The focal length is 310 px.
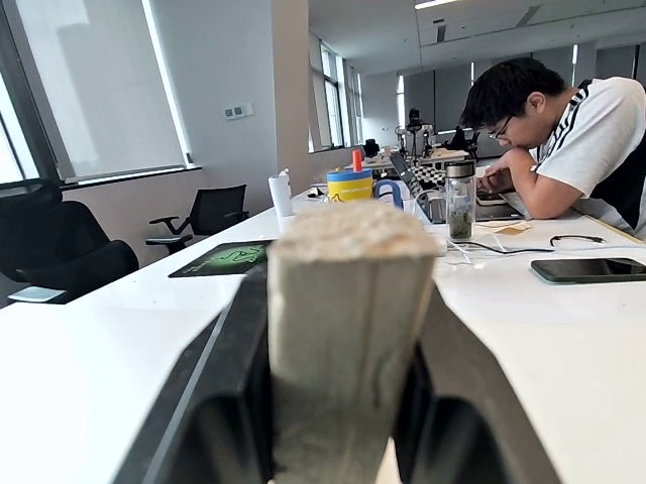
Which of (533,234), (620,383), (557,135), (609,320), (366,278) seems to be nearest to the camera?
(366,278)

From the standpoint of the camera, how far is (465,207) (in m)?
0.654

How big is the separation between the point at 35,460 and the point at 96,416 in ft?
0.175

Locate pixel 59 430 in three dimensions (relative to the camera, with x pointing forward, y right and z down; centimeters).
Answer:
(29.5, -26.2, 16.9)

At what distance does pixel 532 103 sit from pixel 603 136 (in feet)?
0.699

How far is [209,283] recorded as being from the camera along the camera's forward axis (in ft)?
1.931

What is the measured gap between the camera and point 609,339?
1.051 ft

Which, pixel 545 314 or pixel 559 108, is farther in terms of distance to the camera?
pixel 559 108

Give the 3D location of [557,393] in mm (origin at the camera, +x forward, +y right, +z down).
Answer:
(268, 200, 120)

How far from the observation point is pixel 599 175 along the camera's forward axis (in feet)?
2.266

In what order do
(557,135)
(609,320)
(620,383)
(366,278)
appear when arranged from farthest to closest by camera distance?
(557,135) > (609,320) > (620,383) > (366,278)

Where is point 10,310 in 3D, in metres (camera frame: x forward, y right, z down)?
(0.586, -0.615, 0.104)

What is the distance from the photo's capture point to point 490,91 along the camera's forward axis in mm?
857

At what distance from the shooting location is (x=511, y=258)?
53.2 cm

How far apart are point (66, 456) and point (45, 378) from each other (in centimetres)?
16.3

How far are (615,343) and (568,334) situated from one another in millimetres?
40

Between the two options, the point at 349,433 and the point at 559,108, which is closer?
the point at 349,433

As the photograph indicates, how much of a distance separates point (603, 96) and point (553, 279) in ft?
1.769

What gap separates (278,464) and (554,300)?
0.450 metres

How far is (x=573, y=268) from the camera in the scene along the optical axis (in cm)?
45.6

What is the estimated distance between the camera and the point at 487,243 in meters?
0.604

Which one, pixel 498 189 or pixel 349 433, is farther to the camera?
pixel 498 189

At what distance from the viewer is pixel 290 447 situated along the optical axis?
65mm
